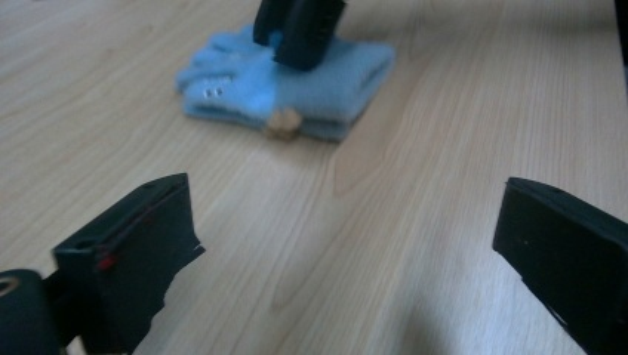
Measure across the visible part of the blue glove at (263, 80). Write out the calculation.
Physical size ~ 12.4 cm
Edge pixels: (183, 70), (371, 95)
Size in pixels = sqrt((371 - 183)**2 + (95 - 70)**2) = 190 px
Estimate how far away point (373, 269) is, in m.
0.131
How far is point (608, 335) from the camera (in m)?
0.062
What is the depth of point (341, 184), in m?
0.160
